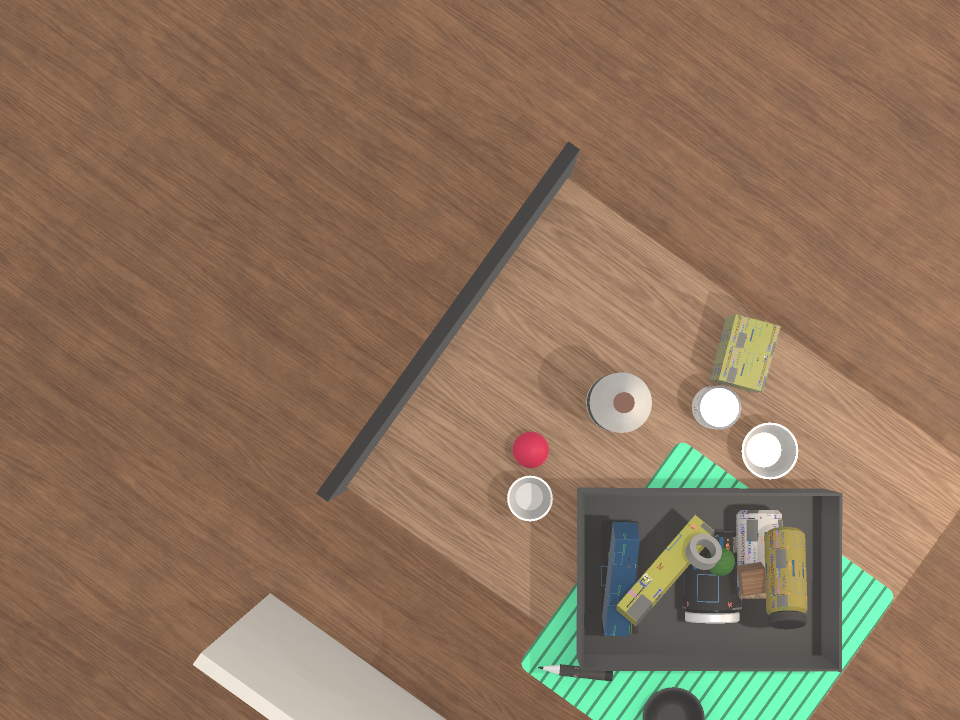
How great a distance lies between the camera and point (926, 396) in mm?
5070

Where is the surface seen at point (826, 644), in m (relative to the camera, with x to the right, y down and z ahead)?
(0.524, 0.430, 4.205)

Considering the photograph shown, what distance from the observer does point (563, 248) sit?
14.052 ft

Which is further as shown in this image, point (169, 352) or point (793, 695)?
point (169, 352)

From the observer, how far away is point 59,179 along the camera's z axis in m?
5.083

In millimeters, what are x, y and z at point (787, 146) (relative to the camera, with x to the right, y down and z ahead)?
(562, -390, 5078)

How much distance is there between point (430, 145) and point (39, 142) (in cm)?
71.5

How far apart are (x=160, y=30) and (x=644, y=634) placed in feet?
5.101

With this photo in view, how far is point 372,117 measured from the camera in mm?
5082

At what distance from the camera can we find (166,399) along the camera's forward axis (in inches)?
199.85

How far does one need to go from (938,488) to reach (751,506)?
0.949 ft

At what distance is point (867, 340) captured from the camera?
5.072 meters

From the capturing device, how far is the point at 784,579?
405.8 cm

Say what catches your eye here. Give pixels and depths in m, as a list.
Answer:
- ball (530, 449): 4.222 m
- cube (751, 578): 4.104 m

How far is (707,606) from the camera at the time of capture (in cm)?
418.2

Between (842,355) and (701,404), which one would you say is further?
(842,355)

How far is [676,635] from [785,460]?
1.044 feet
